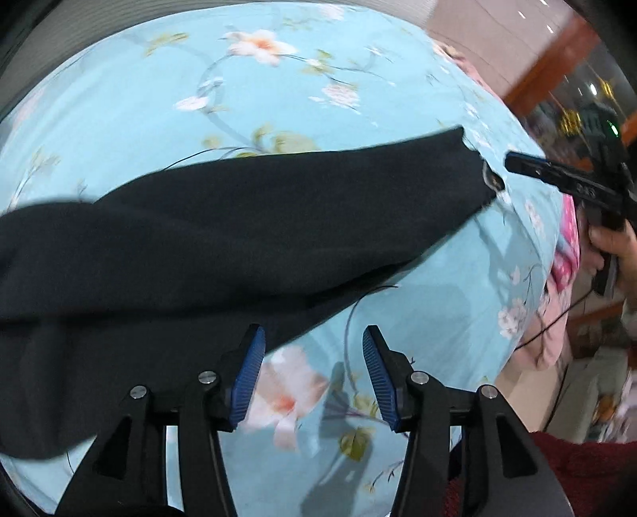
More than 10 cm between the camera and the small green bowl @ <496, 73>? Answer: No small green bowl in view, so I can't say.
